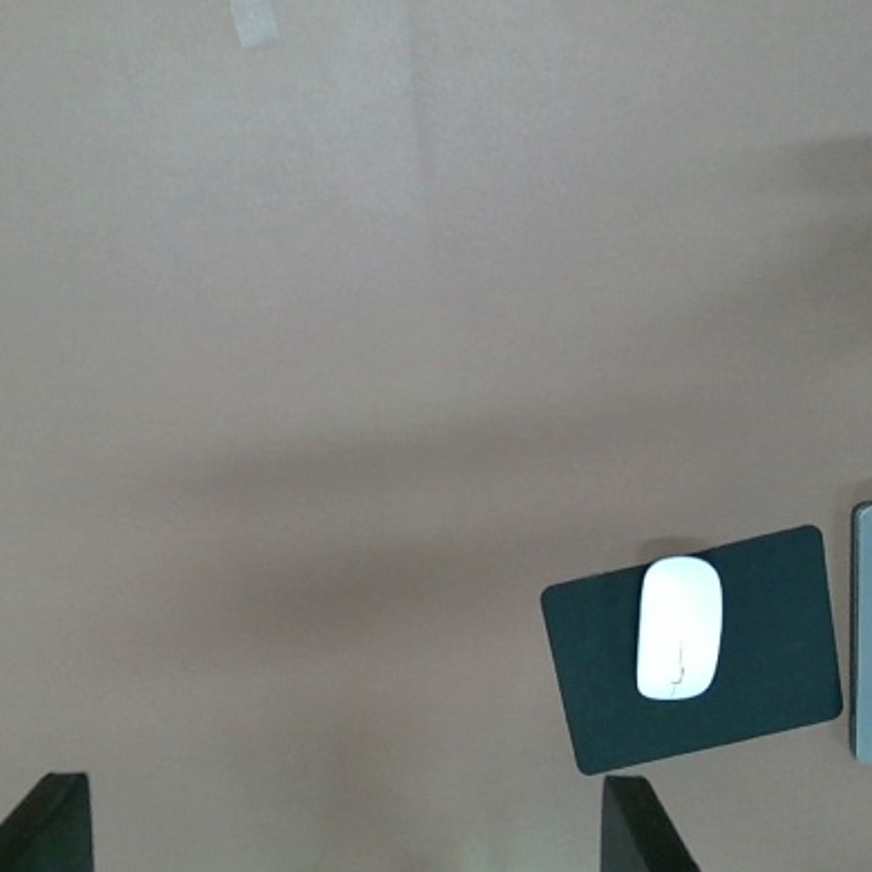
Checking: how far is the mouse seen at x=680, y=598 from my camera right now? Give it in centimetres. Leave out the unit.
61.1

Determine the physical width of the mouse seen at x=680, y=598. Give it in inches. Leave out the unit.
2.3

